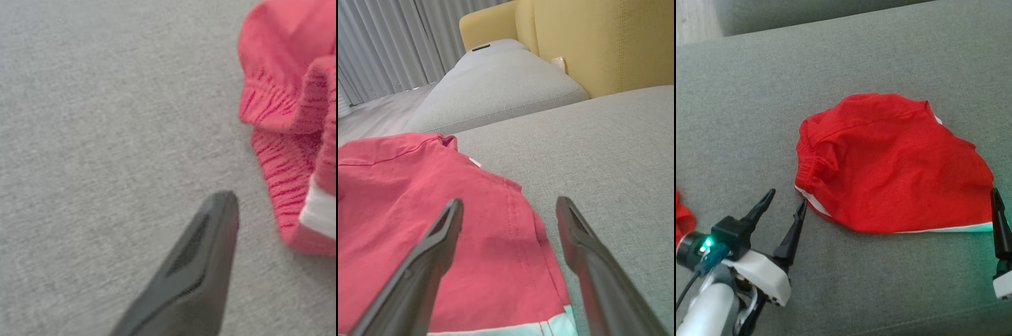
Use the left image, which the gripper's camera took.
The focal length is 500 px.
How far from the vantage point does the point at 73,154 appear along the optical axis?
0.206 m

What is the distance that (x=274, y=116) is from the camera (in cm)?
17.4

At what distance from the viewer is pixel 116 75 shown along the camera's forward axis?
244mm

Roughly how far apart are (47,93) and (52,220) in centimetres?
7.6

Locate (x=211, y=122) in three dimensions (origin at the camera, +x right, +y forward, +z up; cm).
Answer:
(1.8, 21.1, 1.9)

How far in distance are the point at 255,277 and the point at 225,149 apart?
0.194ft

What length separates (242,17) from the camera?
0.910ft

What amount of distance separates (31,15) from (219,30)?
0.109 m

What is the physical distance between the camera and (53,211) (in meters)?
0.186

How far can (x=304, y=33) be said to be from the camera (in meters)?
0.168

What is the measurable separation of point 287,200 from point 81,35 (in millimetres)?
161

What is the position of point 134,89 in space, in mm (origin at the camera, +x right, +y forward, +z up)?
(-13, 233, 34)

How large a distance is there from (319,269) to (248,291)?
0.024 metres

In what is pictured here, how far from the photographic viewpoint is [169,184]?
188mm

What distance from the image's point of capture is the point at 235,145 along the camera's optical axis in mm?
199

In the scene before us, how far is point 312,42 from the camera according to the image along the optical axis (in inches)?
6.52

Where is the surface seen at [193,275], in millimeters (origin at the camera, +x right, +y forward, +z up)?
(4, 85, -18)
